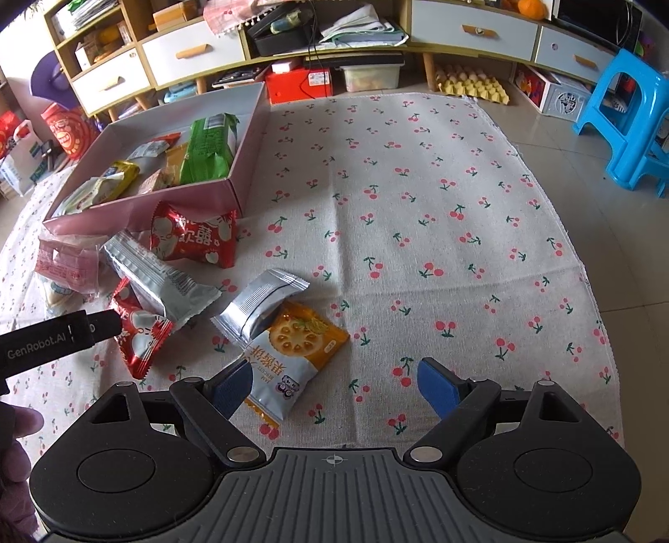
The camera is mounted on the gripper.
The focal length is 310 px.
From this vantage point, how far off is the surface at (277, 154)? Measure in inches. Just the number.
11.9

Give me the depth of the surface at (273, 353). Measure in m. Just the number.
0.182

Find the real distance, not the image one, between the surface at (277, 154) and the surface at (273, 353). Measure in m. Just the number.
0.216

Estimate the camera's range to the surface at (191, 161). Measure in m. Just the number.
0.245

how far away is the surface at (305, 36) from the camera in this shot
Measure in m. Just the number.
0.754

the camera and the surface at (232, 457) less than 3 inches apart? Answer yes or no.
yes

